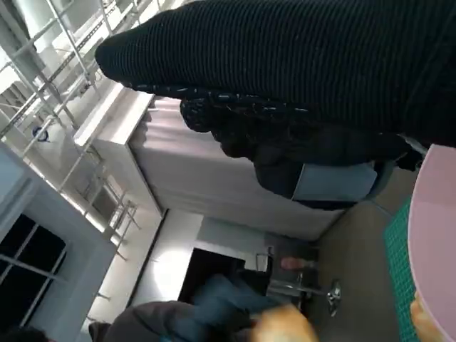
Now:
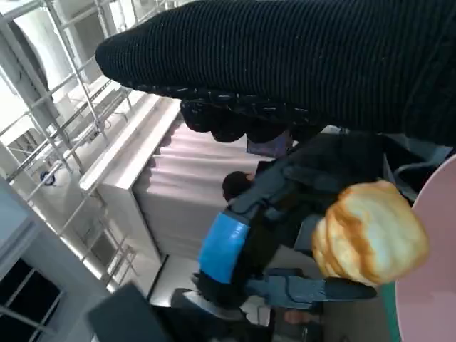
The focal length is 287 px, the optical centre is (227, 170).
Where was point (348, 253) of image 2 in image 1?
moved
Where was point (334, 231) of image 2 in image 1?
moved
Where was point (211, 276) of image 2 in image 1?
moved
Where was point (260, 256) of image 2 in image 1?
moved
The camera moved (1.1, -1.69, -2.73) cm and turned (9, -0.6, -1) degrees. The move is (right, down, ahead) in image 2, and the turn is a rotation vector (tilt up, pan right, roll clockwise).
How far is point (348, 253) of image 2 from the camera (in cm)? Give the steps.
In image 1: it moved, so can't triangulate
Estimated depth ≈ 13.7 cm
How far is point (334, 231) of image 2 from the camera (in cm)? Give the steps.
In image 1: it moved, so can't triangulate
Estimated depth ≈ 14.3 cm
